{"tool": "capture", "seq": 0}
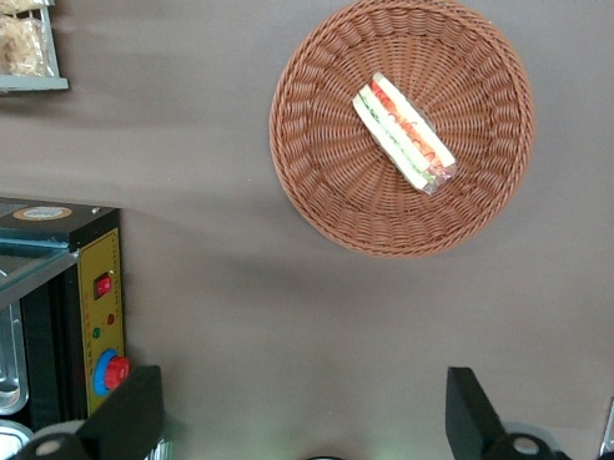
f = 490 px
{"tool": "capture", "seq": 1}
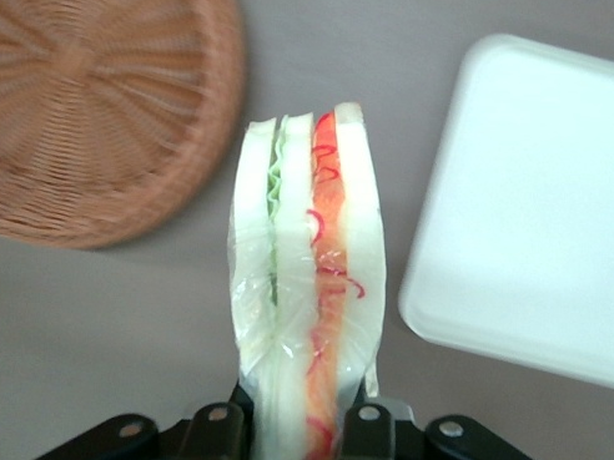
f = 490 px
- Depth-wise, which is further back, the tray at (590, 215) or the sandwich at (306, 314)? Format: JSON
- {"answer": "tray"}
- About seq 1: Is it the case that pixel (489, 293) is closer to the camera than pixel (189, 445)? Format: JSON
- {"answer": false}
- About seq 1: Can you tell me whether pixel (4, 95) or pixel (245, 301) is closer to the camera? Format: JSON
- {"answer": "pixel (245, 301)"}
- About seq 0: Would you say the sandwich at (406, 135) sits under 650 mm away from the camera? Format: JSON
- {"answer": true}
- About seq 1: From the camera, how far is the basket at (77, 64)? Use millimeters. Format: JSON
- {"answer_mm": 411}
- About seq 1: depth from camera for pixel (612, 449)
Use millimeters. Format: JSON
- {"answer_mm": 438}
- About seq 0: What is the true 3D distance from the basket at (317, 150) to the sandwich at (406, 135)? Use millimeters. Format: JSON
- {"answer_mm": 134}
